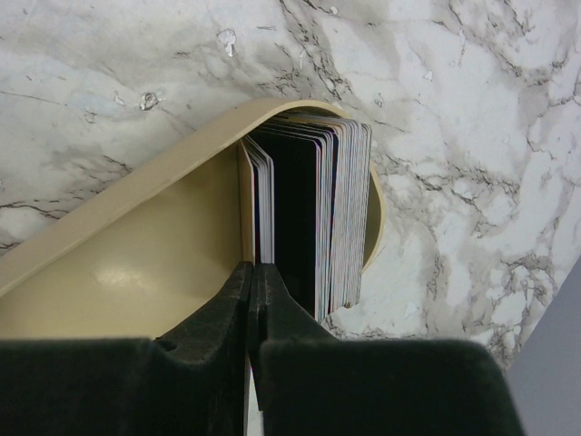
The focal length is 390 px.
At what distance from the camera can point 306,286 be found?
163 millimetres

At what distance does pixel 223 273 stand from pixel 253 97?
0.092 m

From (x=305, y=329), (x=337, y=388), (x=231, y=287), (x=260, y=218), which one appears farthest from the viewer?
(x=260, y=218)

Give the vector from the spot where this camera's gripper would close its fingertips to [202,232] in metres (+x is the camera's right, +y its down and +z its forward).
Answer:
(-0.031, -0.012, 0.048)

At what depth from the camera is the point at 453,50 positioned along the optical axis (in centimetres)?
25.0

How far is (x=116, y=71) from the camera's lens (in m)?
0.159

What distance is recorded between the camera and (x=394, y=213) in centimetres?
26.9

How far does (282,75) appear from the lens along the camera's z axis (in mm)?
197

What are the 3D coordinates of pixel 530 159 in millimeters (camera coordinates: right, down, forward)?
(198, -48, 331)

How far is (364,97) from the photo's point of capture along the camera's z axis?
0.227m

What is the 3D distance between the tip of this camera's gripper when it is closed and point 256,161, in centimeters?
4.2

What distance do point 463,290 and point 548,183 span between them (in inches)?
4.90

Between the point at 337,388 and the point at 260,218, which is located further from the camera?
the point at 260,218

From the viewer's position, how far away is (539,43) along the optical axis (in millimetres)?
291

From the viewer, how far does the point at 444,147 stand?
274 mm

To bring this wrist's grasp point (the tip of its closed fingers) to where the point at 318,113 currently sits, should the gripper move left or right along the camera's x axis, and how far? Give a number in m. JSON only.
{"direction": "right", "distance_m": 0.025}

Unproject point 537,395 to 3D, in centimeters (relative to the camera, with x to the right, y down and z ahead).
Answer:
(26.9, 19.4, 43.5)

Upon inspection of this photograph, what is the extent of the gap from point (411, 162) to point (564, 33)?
166mm

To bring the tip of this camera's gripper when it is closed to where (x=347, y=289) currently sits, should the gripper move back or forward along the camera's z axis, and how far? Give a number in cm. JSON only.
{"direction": "forward", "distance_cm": 2.9}

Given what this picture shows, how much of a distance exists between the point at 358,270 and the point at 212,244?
7.5 cm

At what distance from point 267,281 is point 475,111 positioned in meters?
0.228

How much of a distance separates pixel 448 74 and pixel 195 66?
0.541 feet

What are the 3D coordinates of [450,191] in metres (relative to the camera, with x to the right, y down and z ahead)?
(0.117, -0.020, 0.292)

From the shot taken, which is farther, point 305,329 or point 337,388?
point 305,329

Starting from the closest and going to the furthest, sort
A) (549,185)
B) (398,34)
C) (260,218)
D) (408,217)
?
(260,218) < (398,34) < (408,217) < (549,185)

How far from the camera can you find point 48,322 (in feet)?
0.566

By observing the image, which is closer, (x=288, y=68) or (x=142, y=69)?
(x=142, y=69)
